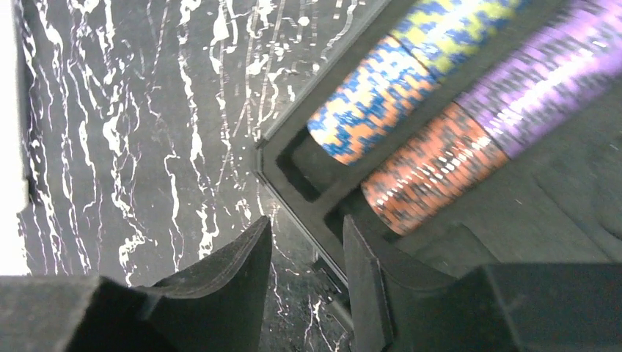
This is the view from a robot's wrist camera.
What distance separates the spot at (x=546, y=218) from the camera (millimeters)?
157 mm
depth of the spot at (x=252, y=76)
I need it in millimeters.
271 mm
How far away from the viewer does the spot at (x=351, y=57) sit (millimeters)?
183 mm
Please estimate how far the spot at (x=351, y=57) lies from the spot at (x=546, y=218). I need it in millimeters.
133 mm
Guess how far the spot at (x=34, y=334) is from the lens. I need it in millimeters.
30 mm
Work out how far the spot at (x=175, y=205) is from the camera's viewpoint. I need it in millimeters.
339 mm
